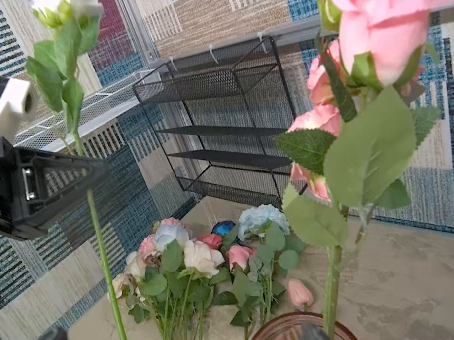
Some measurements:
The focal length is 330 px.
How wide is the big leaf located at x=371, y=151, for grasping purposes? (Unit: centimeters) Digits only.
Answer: 4.6
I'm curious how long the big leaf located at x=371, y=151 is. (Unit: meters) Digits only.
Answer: 0.066
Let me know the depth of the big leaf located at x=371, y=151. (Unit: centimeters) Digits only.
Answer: 20.4
